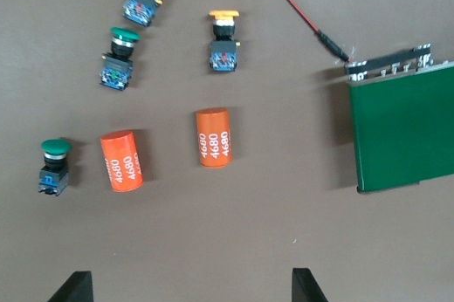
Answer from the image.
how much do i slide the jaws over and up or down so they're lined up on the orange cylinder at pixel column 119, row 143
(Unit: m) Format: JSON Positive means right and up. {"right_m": -0.124, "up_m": 0.044}
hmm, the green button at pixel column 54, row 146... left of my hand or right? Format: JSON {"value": "left"}
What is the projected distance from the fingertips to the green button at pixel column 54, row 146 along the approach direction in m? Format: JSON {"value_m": 0.320}
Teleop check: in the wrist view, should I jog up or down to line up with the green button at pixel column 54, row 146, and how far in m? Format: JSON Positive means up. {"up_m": 0.039}
